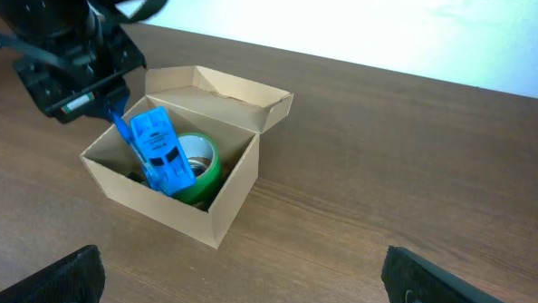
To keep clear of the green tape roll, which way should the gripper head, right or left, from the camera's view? Right.
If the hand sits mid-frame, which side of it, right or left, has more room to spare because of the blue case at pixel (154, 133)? Right.
